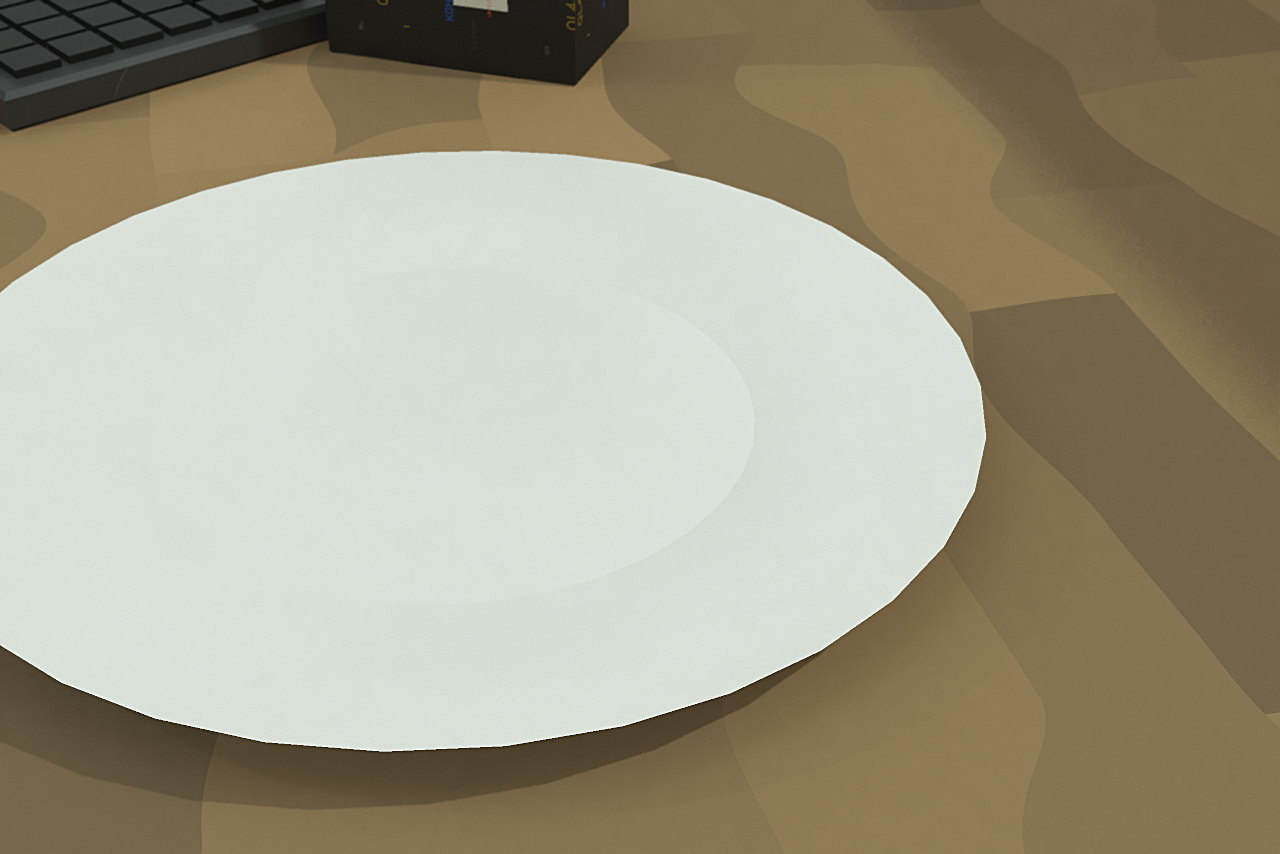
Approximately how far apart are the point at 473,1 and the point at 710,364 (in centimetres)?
21.3

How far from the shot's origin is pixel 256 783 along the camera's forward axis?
0.34 meters

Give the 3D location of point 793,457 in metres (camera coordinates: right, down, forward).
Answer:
(0.036, 0.007, 0.420)

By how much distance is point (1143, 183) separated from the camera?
0.56 meters

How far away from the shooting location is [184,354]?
1.511 feet

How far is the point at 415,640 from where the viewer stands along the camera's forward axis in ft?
1.19

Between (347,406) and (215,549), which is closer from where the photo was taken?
(215,549)

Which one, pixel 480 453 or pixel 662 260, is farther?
pixel 662 260

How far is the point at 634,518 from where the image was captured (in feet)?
1.33

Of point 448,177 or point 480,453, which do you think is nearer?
point 480,453

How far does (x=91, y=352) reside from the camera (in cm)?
45.1

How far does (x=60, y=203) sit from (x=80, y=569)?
0.657 ft

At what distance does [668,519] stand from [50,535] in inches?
5.34

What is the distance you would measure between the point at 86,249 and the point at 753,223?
0.607ft

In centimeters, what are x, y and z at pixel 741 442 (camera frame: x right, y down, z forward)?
(2.5, 0.4, 43.1)

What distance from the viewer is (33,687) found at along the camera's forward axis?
1.189 feet

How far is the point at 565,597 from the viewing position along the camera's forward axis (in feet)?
1.24
